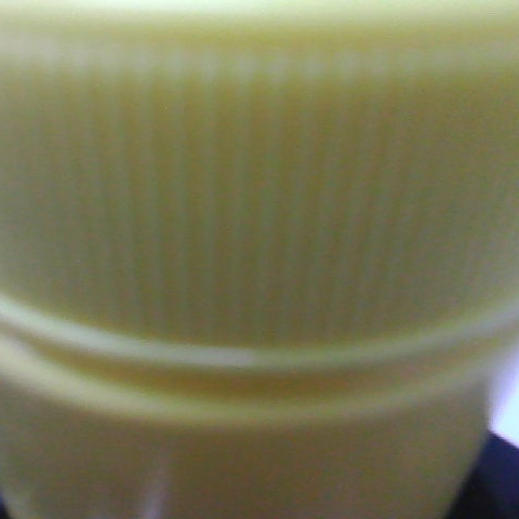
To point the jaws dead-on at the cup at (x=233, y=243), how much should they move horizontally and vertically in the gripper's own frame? 0.004 m to the right and 0.024 m up
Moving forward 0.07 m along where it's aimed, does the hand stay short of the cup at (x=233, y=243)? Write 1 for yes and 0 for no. 0
